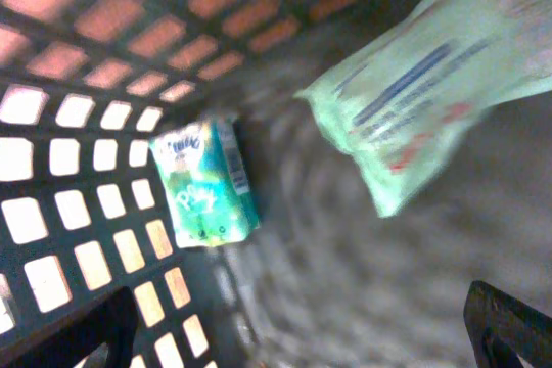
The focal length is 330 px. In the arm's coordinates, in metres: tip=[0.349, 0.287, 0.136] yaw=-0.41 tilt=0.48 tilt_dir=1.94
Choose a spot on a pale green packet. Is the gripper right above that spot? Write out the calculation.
Pale green packet: pixel (194, 151)
Going straight down, the gripper lands at: (365, 222)
Error right in the picture: about -0.095 m
Error up in the picture: about 0.040 m
Picture right, in the arm's axes = (cos(yaw), sin(yaw)) = (cos(-0.41), sin(-0.41)) = (0.917, -0.399)
Picture up, in the arm's axes = (-sin(yaw), cos(yaw)) = (0.399, 0.917)
Move = error right * picture right + error up * picture up = -0.095 * (0.917, -0.399) + 0.040 * (0.399, 0.917) = (-0.071, 0.075) m
New position = tip + move = (0.349, 0.287) + (-0.071, 0.075) = (0.278, 0.362) m
Distance to move = sqrt((-0.071)^2 + 0.075^2) = 0.103 m
Lined up (within 0.02 m)? 0.103 >= 0.02, so no
